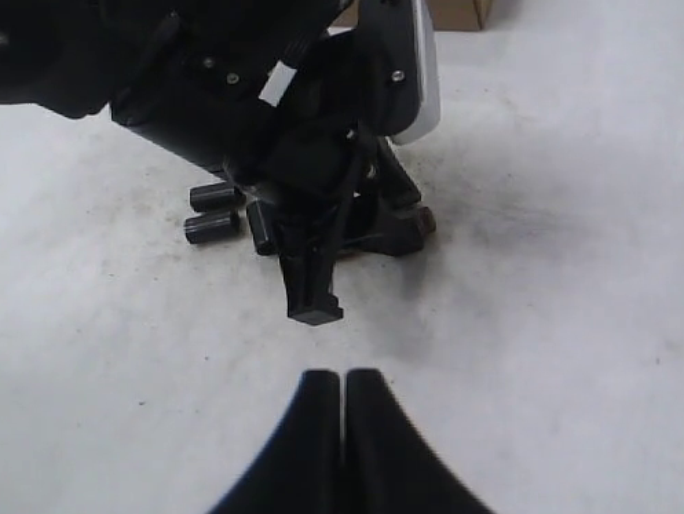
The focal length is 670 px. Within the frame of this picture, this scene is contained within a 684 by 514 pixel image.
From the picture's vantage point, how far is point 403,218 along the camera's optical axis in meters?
0.38

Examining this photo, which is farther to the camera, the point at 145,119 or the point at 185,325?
the point at 185,325

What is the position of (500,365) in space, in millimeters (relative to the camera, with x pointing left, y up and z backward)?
(-83, -57, -361)

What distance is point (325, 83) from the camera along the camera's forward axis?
0.955ft

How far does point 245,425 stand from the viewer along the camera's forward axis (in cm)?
39.3

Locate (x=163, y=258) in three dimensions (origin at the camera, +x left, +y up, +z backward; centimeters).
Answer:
(12.2, -0.1, -46.4)

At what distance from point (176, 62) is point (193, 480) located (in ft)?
0.79

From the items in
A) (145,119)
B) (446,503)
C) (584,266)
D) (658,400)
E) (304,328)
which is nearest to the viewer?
(446,503)

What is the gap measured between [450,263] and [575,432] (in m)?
0.11

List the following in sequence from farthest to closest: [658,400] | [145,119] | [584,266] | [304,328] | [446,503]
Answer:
[304,328] > [584,266] > [658,400] > [145,119] > [446,503]

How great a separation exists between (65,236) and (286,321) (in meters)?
0.20

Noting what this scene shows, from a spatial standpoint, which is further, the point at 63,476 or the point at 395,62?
the point at 63,476

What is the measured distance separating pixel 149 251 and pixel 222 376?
0.375 ft

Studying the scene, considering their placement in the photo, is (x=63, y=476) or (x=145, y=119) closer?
(x=145, y=119)

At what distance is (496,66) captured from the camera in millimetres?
443

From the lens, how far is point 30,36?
0.24 m

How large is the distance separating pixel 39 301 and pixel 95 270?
0.05 meters

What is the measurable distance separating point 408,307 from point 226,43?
19.3 cm

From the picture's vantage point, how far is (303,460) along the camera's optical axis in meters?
0.09

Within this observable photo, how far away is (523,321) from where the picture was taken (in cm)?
36.7

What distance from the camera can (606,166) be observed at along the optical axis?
1.273 feet

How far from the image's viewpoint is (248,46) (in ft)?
0.86

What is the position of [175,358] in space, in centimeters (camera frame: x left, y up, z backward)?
(10.4, -6.3, -42.7)
